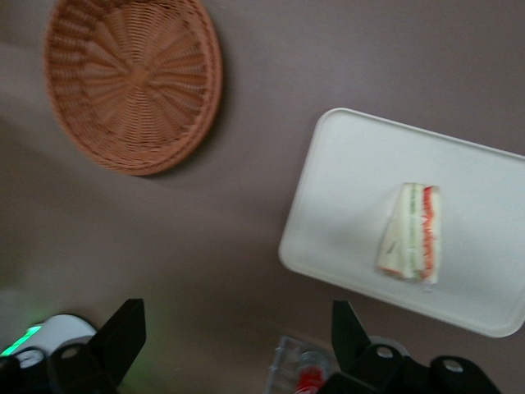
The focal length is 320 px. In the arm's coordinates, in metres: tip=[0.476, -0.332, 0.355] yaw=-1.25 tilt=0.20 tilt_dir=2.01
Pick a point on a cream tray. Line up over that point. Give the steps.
Cream tray: at (353, 181)
Where the gripper would land: (300, 192)
Error right in the picture ≈ 0.080 m
Error up in the picture ≈ 0.019 m
Picture right, in the arm's axes = (cos(yaw), sin(yaw)) = (cos(-1.25), sin(-1.25)) = (0.315, -0.949)
Picture up, in the arm's axes = (-sin(yaw), cos(yaw)) = (0.949, 0.315)
Move = error right × picture right + error up × picture up = 0.080 × (0.315, -0.949) + 0.019 × (0.949, 0.315) = (0.043, -0.070) m
New position = tip + move = (0.476, -0.332) + (0.043, -0.070) = (0.519, -0.402) m
Distance to move = √(0.043² + (-0.070)²) = 0.082 m
Lined up to begin with (within 0.02 m)? 0.082 ≥ 0.02, so no
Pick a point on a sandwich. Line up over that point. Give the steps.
Sandwich: at (414, 234)
Where the gripper would land: (300, 192)
Error right in the picture ≈ 0.170 m
Error up in the picture ≈ -0.056 m
Picture right, in the arm's axes = (cos(yaw), sin(yaw)) = (cos(-1.25), sin(-1.25)) = (0.315, -0.949)
Picture up, in the arm's axes = (-sin(yaw), cos(yaw)) = (0.949, 0.315)
Move = error right × picture right + error up × picture up = 0.170 × (0.315, -0.949) + (-0.056) × (0.949, 0.315) = (0.000, -0.179) m
New position = tip + move = (0.476, -0.332) + (0.000, -0.179) = (0.476, -0.511) m
Distance to move = √(0.000² + (-0.179)²) = 0.179 m
Lined up to begin with (within 0.02 m)? 0.179 ≥ 0.02, so no
